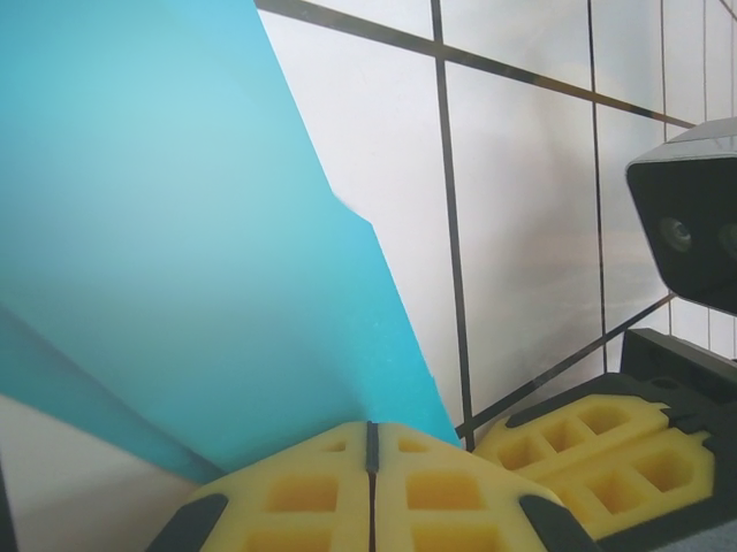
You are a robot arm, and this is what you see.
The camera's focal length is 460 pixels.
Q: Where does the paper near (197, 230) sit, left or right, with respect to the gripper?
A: left
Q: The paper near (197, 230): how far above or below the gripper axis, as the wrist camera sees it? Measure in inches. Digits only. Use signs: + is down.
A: -1.9
